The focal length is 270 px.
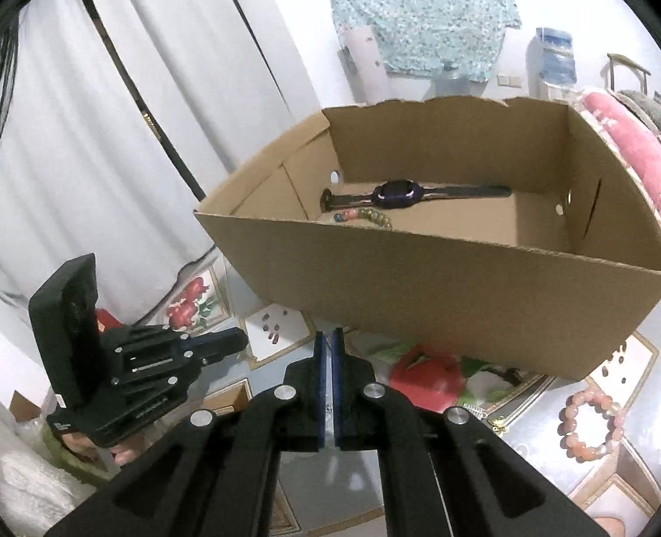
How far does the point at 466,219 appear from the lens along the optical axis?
24.7 cm

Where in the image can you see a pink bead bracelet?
[590,422]

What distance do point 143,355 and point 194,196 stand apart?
128.9cm

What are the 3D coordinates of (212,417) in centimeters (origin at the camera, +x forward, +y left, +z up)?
(6.4, 3.4, -4.3)

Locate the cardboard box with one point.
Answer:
(439, 300)

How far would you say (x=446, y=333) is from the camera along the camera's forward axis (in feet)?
0.482

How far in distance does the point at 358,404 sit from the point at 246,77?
1.774 metres

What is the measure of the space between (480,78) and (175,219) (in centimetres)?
209.7

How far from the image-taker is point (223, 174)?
1343 millimetres

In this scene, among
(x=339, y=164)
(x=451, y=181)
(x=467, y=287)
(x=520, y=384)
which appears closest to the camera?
(x=467, y=287)

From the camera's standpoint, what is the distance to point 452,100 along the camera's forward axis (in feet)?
0.712

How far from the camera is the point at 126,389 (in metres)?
0.127

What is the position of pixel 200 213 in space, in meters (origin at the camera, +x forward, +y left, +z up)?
(0.185, 0.099, 0.043)

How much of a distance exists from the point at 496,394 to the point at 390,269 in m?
0.116

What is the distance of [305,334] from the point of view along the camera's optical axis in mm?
224

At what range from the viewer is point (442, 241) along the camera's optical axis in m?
0.092

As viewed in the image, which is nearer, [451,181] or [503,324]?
[503,324]

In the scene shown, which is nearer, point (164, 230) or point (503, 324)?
point (503, 324)

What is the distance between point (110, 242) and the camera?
936 mm
